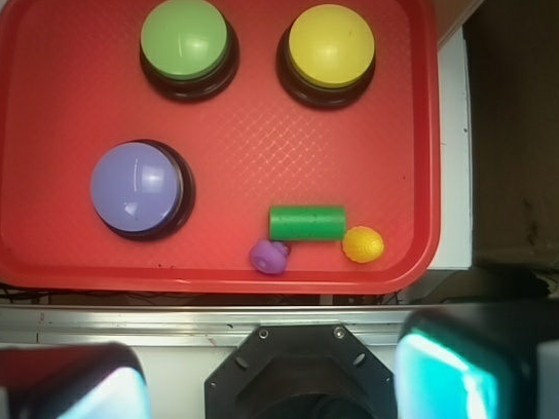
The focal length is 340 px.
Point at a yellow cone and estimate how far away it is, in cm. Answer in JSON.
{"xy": [362, 243], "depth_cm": 27.1}
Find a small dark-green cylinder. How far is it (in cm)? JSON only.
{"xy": [307, 222], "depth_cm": 27.1}
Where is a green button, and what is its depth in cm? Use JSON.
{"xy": [187, 42], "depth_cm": 26.6}
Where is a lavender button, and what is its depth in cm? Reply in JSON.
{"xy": [139, 187], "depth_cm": 26.7}
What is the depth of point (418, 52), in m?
0.30
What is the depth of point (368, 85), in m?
0.30
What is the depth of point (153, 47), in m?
0.27
